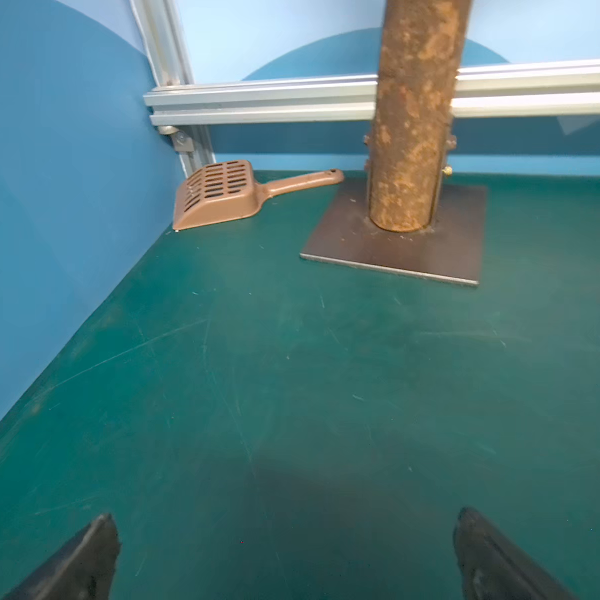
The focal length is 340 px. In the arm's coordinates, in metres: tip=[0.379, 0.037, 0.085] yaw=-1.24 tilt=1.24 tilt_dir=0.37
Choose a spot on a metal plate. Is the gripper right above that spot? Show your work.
Metal plate: pixel (455, 253)
Going straight down, the gripper lands at: (306, 563)
Offset right in the picture ~ 0.126 m
Offset up in the picture ~ 0.188 m
Picture right, in the arm's axes = (cos(yaw), sin(yaw)) = (cos(-1.24), sin(-1.24)) = (0.325, -0.946)
Picture up, in the arm's axes = (-sin(yaw), cos(yaw)) = (0.946, 0.325)
Move = offset right * picture right + offset up * picture up = 0.126 * (0.325, -0.946) + 0.188 * (0.946, 0.325) = (0.219, -0.058) m
Target = tip + move = (0.379, 0.037) + (0.219, -0.058) = (0.598, -0.021) m
Length of the move = sqrt(0.219**2 + (-0.058)**2) = 0.227 m
Lined up (within 0.02 m)? 0.227 >= 0.02, so no
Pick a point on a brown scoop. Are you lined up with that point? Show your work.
Brown scoop: pixel (222, 195)
Going straight down, the gripper lands at: (306, 563)
Offset right in the picture ~ -0.075 m
Offset up in the picture ~ 0.301 m
Picture right, in the arm's axes = (cos(yaw), sin(yaw)) = (cos(-1.24), sin(-1.24)) = (0.325, -0.946)
Picture up, in the arm's axes = (-sin(yaw), cos(yaw)) = (0.946, 0.325)
Move = offset right * picture right + offset up * picture up = -0.075 * (0.325, -0.946) + 0.301 * (0.946, 0.325) = (0.260, 0.169) m
Target = tip + move = (0.379, 0.037) + (0.260, 0.169) = (0.639, 0.206) m
Length of the move = sqrt(0.260**2 + 0.169**2) = 0.310 m
Lined up (within 0.02 m)? 0.310 >= 0.02, so no
